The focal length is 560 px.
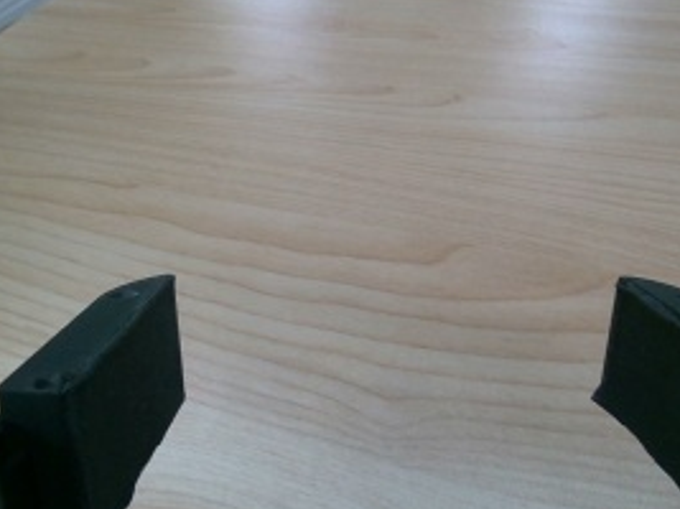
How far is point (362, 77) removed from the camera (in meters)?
0.28

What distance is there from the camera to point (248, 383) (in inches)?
6.52

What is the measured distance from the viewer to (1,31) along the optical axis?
0.34m

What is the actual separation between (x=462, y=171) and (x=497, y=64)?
3.53 inches

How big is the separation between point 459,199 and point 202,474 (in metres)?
0.14

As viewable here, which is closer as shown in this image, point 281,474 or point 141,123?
point 281,474

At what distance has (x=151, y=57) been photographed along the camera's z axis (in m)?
0.31

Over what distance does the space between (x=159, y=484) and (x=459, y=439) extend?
82 mm

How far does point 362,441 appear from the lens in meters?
0.15

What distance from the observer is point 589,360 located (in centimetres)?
16.4

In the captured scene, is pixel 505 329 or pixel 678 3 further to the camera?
pixel 678 3

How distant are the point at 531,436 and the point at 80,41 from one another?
0.32 m

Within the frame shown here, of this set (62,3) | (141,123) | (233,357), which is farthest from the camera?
(62,3)

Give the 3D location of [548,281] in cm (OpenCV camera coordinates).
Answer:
(7.1, 0.9, 18.6)

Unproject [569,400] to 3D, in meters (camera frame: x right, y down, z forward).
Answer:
(0.066, 0.042, 0.156)

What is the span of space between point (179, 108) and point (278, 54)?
66mm

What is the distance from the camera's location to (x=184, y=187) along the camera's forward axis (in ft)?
0.75

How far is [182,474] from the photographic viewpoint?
14.7cm

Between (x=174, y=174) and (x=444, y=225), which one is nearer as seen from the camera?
(x=444, y=225)

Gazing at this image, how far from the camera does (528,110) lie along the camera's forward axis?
10.00 inches

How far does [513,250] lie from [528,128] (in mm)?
77

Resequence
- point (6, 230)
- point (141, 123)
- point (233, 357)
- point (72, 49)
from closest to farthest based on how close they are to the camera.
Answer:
point (233, 357) → point (6, 230) → point (141, 123) → point (72, 49)

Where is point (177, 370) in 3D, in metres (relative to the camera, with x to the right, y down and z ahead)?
(-0.026, 0.018, 0.087)
